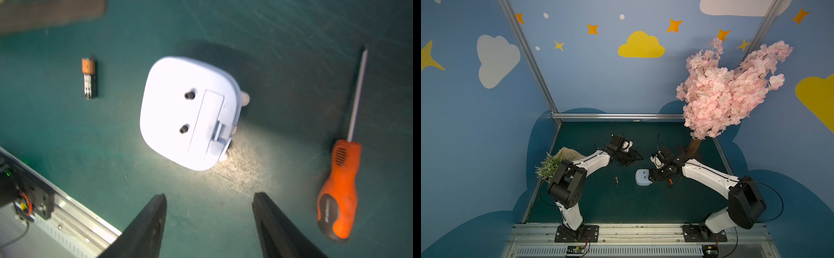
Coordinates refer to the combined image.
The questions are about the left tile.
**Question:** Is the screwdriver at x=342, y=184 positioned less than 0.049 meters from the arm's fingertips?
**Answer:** nope

